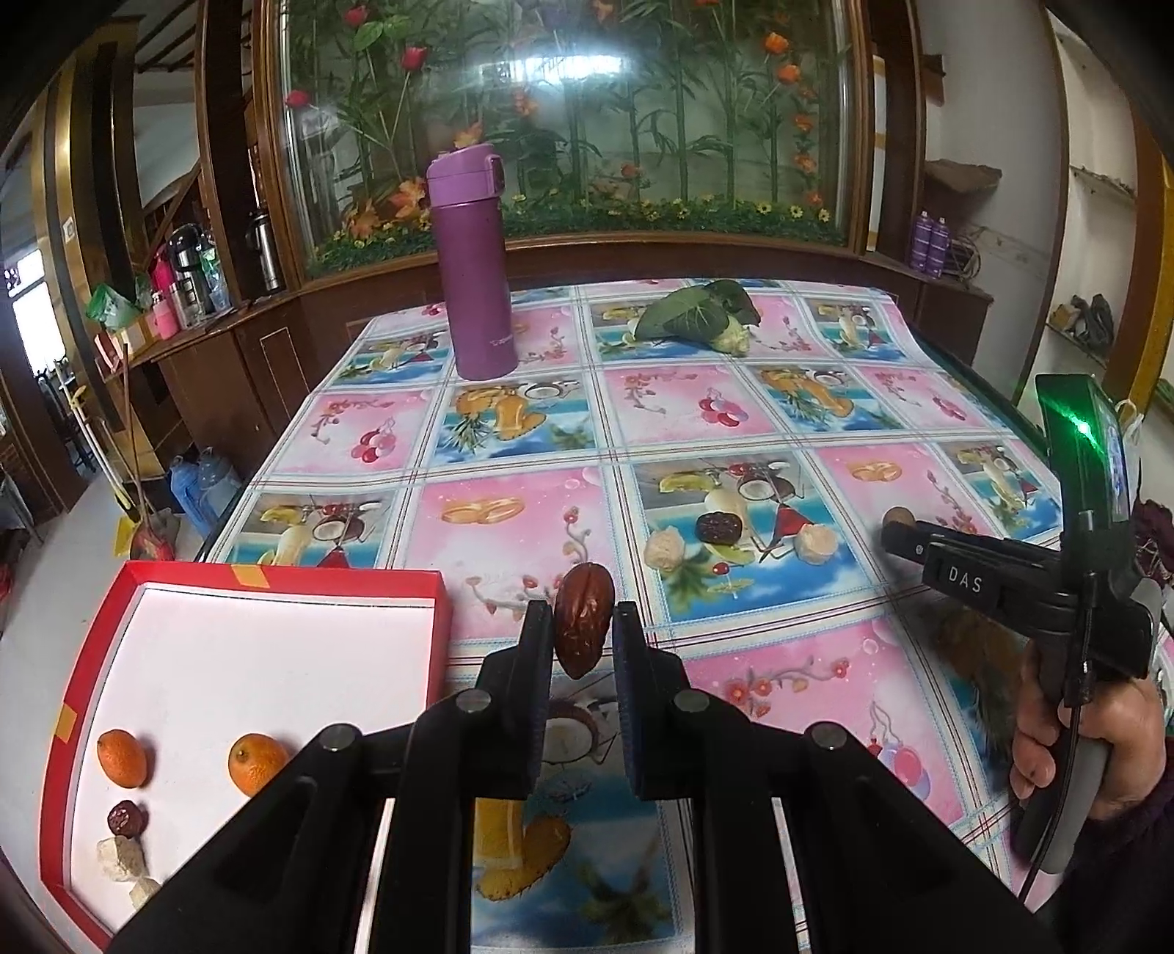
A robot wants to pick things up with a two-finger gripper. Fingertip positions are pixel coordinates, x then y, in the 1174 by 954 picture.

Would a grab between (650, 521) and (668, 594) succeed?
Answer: Yes

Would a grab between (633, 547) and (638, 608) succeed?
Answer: No

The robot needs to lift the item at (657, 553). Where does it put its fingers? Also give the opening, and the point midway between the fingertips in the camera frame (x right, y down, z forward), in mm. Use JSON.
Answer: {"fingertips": [[625, 550], [701, 559]], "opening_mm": 43, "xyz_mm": [45, 32, 248]}

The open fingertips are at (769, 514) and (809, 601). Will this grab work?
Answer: No

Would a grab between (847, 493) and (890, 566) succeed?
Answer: No

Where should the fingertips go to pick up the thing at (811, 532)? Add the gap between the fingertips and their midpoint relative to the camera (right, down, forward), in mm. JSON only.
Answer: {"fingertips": [[779, 534], [847, 567]], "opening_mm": 47, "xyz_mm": [136, 32, 242]}

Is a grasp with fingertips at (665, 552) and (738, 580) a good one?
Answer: No

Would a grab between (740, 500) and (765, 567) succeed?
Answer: No

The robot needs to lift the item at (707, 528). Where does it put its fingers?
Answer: [[684, 520], [752, 545]]

